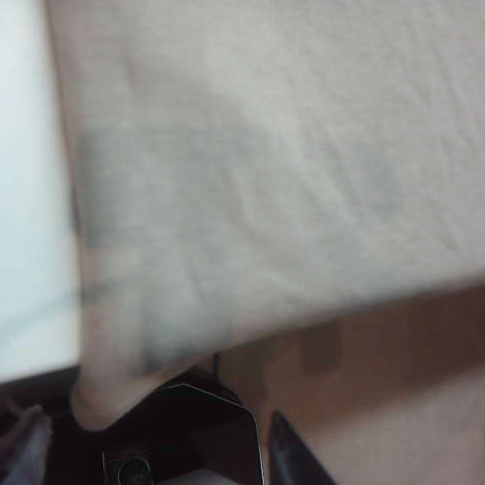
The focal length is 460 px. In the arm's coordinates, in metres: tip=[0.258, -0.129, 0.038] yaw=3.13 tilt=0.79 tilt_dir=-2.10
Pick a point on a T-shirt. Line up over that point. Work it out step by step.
T-shirt: pixel (105, 399)
Spot straight below the gripper: (127, 411)
Error right in the image ≈ -0.006 m
Error up in the image ≈ 0.003 m
Image right, in the arm's axes = (cos(yaw), sin(yaw)) = (cos(3.13), sin(3.13)) = (-1.000, 0.012)
Image up, in the arm's axes = (-sin(yaw), cos(yaw)) = (-0.012, -1.000)
Move = error right · image right + error up · image up = -0.006 · (-1.000, 0.012) + 0.003 · (-0.012, -1.000) = (0.006, -0.003) m
Goal = tip + move = (0.258, -0.129) + (0.006, -0.003) = (0.264, -0.132) m
Distance to move = √(0.006² + (-0.003)²) = 0.007 m
Lined up already (within 0.02 m)? 0.007 < 0.02, so yes
